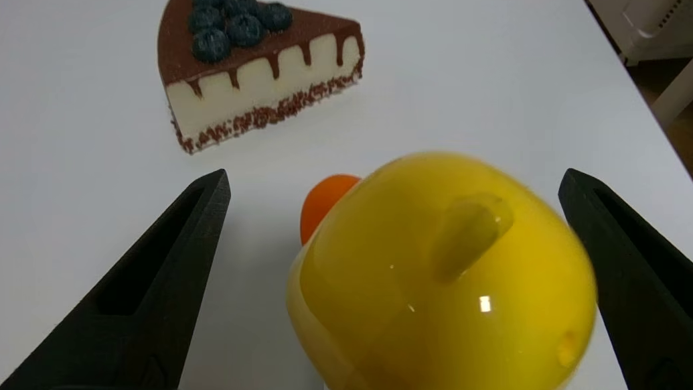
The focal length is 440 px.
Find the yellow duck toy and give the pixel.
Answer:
[440,293]

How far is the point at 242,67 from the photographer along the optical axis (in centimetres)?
19.0

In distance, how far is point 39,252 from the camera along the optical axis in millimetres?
190

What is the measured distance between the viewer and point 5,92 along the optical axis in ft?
0.780

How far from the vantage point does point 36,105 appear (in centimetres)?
23.3

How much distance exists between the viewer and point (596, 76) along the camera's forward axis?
25.8 cm

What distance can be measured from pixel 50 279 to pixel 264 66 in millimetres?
129

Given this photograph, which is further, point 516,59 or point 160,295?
point 516,59

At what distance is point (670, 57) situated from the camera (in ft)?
4.048

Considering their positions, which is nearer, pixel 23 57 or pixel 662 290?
pixel 662 290

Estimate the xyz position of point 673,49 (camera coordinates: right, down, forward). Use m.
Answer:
(0.927, -0.411, 1.204)

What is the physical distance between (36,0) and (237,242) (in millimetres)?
221

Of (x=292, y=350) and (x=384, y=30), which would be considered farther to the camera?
(x=384, y=30)

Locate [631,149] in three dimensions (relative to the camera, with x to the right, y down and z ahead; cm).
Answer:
(15.4, -2.5, 23.0)

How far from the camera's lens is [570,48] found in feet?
0.886

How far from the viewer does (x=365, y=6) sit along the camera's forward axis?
0.284 metres

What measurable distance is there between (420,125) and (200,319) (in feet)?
0.471

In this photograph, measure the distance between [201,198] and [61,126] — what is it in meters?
0.170
